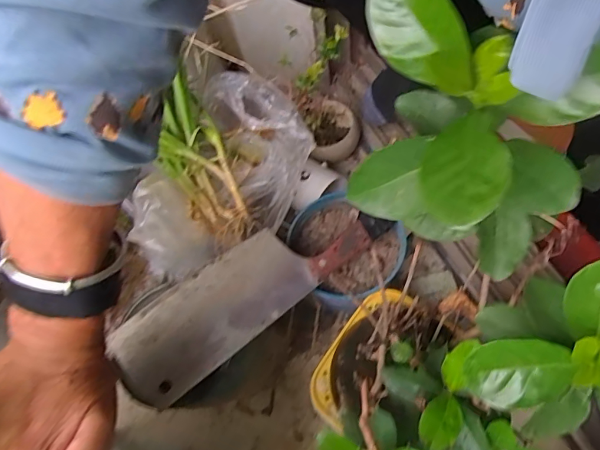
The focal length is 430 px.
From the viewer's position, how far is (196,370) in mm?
391

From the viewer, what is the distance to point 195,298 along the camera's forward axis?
0.430m

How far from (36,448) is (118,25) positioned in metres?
0.232

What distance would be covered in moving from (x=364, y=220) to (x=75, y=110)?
0.314 metres

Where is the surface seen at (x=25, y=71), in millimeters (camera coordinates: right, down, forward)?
(-118, -67, 198)

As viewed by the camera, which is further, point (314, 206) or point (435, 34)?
point (314, 206)

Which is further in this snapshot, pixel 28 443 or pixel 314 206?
pixel 314 206

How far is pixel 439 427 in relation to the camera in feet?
0.767

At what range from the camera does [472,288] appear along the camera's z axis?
1.766ft

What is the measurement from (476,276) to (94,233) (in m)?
0.459

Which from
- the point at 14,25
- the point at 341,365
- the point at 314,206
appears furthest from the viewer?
the point at 314,206

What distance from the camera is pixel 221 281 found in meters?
0.444

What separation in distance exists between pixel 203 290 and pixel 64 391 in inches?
6.75

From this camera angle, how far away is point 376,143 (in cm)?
66.9

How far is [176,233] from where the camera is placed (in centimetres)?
44.4

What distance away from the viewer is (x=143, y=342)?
40.4 cm

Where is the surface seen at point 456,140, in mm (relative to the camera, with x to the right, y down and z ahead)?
(71, -38, 185)

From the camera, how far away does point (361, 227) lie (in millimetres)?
459

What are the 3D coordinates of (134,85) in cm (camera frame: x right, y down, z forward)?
(-8.3, -7.1, 22.6)

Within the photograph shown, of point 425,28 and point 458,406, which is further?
point 458,406

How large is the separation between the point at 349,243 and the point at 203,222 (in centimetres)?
15.6

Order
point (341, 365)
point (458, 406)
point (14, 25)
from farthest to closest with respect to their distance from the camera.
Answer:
point (341, 365) → point (458, 406) → point (14, 25)
